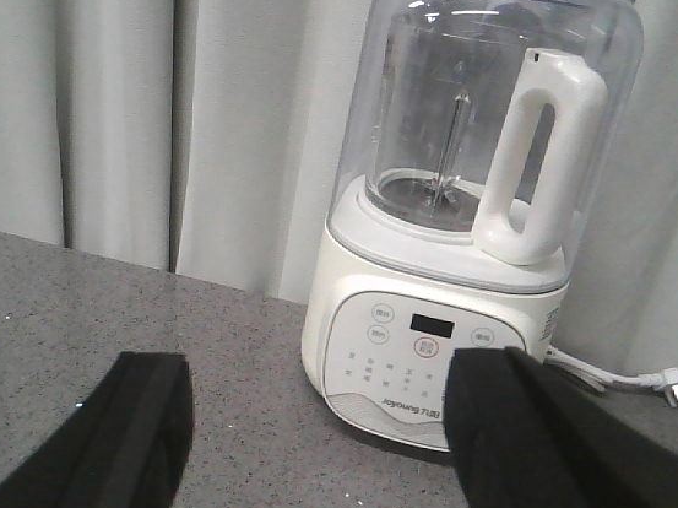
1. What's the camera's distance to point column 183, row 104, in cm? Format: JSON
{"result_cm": 61.5}
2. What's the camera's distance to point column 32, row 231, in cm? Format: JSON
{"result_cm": 70.4}
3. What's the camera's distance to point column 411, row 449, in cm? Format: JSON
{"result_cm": 50.6}
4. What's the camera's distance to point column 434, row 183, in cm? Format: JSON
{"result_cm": 48.7}
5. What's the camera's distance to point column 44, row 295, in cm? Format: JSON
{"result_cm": 61.6}
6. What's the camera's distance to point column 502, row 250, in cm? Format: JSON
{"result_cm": 45.1}
